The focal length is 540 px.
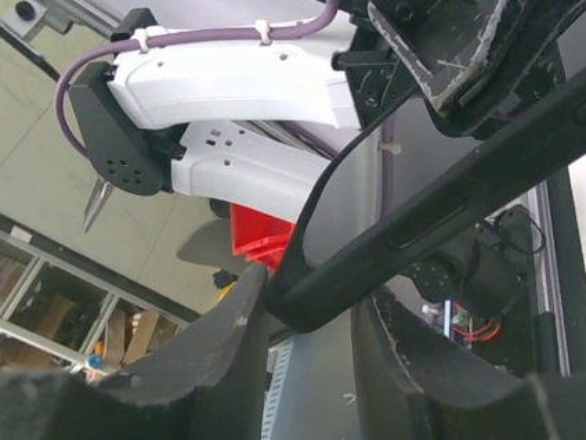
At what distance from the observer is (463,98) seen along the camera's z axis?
0.357 ft

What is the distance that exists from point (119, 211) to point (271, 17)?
2189mm

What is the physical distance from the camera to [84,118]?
0.383 metres

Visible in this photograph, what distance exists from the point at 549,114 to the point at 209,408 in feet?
0.219

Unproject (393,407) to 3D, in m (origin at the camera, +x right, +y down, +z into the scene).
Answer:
(0.013, 0.025, 0.071)

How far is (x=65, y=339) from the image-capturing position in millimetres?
2557

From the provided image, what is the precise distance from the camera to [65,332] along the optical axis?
258.2cm

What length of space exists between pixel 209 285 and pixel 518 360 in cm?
245.8

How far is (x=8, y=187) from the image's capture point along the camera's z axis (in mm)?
2486

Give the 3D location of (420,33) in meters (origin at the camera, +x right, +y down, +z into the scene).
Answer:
(0.034, -0.049, 0.141)

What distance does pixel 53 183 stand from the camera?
258.6cm

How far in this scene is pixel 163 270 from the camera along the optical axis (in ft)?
8.969

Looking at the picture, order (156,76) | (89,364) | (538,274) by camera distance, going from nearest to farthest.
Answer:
(156,76)
(538,274)
(89,364)

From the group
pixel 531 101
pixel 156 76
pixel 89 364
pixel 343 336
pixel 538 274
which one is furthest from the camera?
pixel 89 364

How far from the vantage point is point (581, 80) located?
82 millimetres

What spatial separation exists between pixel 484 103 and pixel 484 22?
0.017 metres

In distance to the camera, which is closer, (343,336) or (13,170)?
(343,336)

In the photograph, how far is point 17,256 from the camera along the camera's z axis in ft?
8.421

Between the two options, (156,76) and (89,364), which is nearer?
(156,76)

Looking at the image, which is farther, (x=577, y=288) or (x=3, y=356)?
(x=3, y=356)

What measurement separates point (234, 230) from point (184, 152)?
491 mm

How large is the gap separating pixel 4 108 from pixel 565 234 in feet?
8.886

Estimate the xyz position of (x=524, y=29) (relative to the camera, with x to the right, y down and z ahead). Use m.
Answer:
(0.048, -0.039, 0.108)
